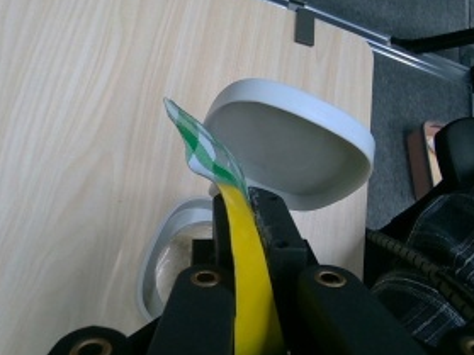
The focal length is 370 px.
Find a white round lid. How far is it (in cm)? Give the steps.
Pixel: (301, 146)
Endpoints: (215, 102), (360, 184)
Apparent size = √((360 - 215)² + (184 - 102)²) = 167 px
True size ≈ 7.2 cm
Depth = focal length · true size / apparent size = 370 · 7.2 / 167 = 16.0 cm
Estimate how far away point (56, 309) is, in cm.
26.0
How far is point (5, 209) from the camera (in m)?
0.271
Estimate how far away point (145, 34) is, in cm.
34.1
